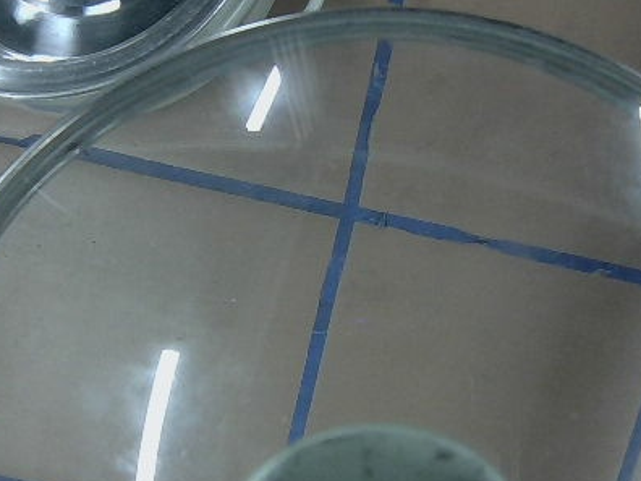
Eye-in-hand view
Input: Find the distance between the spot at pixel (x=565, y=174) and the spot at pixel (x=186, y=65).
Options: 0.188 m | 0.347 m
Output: 0.347 m
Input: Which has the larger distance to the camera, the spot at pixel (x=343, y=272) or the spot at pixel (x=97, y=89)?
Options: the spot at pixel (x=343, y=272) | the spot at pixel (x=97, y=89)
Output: the spot at pixel (x=343, y=272)
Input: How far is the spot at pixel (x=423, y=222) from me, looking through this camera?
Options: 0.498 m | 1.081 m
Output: 0.498 m
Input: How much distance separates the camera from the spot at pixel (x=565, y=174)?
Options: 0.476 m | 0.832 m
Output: 0.476 m
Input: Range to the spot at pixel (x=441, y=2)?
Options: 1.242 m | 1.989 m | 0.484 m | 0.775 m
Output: 0.484 m
